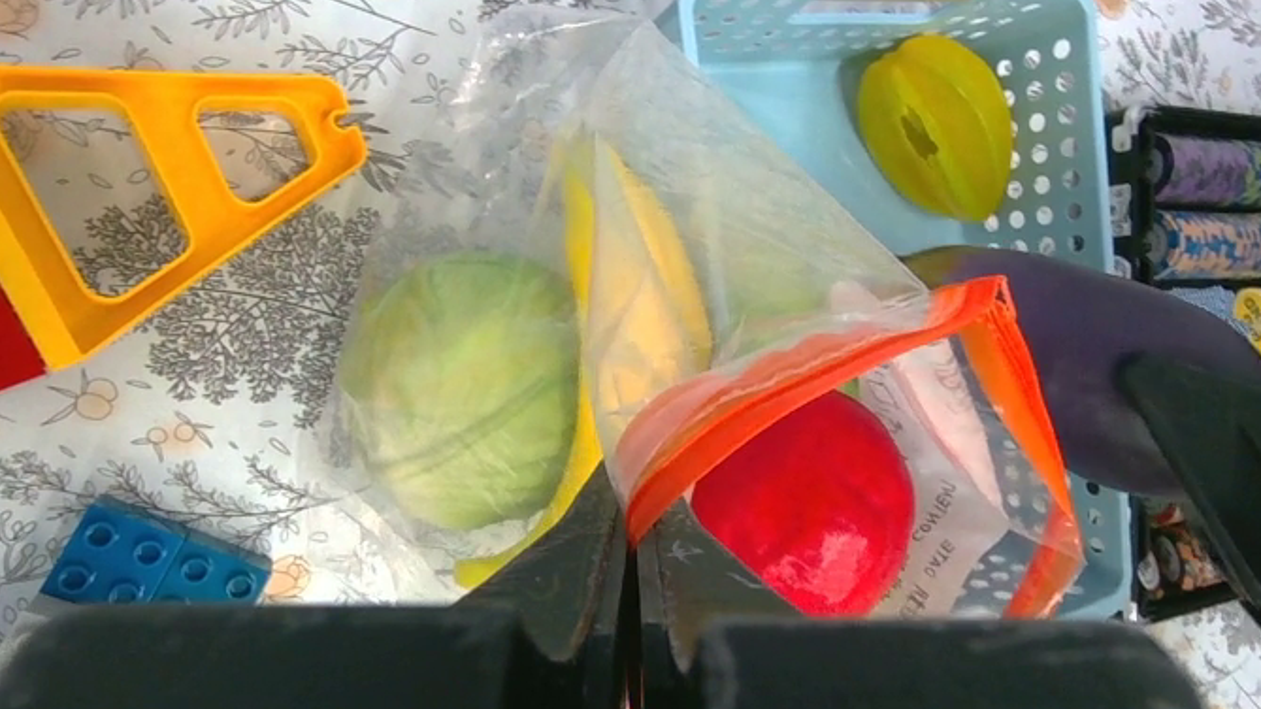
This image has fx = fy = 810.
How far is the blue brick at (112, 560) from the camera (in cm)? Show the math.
Real size ≈ 3.1 cm
Endpoints: (72, 537), (157, 586)
Size in the image = √((157 - 72)² + (586 - 537)²) = 98 px
Distance = focal length · real size / size in the image = 810 · 3.1 / 98 = 25.6 cm
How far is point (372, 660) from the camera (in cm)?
3.3
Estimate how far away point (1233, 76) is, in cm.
53.0
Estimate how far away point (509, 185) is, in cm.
33.8
